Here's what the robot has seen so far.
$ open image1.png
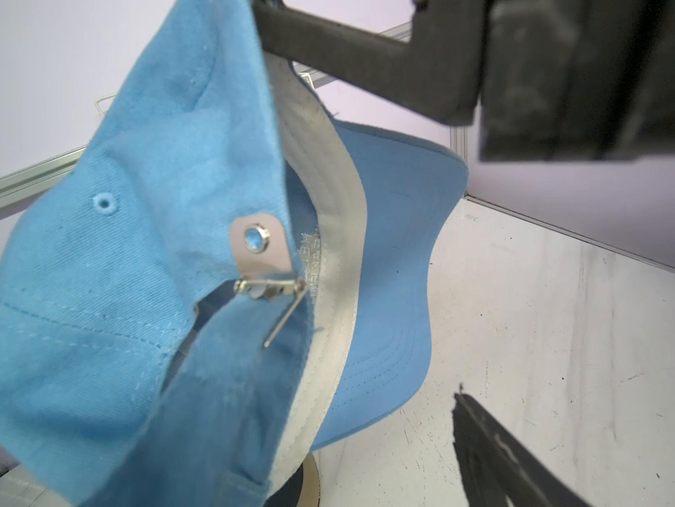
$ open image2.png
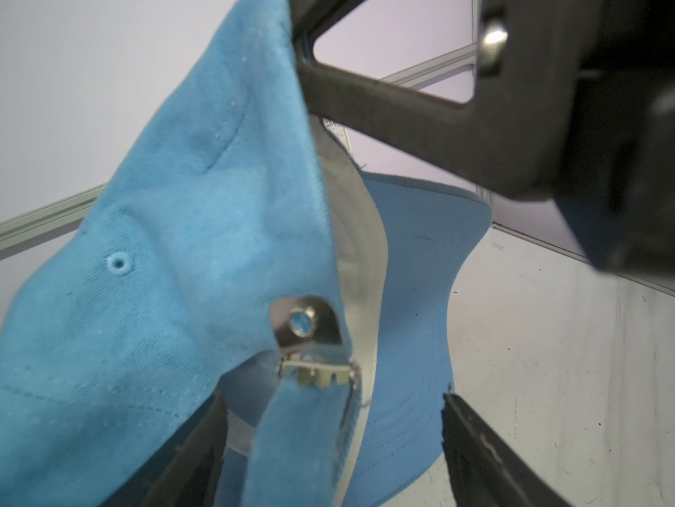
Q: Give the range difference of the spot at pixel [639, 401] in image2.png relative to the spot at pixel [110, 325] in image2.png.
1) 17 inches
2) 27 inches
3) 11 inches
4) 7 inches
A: 3)
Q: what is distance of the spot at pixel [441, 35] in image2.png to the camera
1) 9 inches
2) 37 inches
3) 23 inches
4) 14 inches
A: 3)
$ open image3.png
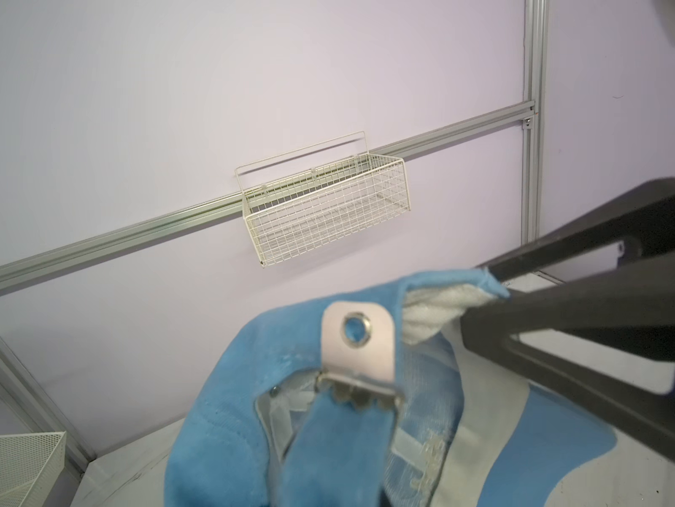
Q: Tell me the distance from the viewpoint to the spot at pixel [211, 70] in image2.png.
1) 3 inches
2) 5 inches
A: 1)
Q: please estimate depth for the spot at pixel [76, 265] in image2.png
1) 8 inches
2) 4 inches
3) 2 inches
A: 2)
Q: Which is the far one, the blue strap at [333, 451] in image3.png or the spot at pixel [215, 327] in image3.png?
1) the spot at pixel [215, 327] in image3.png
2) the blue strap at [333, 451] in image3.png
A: 1)
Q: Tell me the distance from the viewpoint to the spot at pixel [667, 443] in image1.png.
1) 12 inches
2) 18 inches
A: 1)
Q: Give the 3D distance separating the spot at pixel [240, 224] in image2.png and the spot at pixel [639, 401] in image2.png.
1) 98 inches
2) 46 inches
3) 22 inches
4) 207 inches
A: 3)
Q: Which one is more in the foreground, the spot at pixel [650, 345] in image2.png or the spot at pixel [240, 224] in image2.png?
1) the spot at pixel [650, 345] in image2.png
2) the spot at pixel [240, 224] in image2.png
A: 2)
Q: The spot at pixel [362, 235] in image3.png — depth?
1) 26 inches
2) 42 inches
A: 1)
